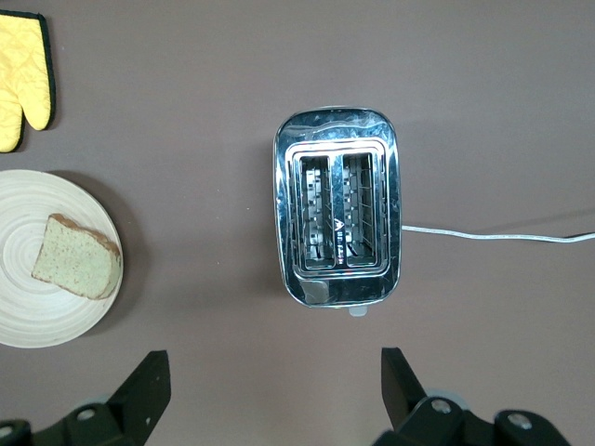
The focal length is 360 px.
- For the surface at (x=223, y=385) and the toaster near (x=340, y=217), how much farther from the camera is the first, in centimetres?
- 22.1 cm.
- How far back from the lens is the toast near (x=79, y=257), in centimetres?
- 59.1 cm.
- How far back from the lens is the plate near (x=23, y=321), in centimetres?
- 63.1 cm.
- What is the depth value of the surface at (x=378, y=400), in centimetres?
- 66.9 cm.
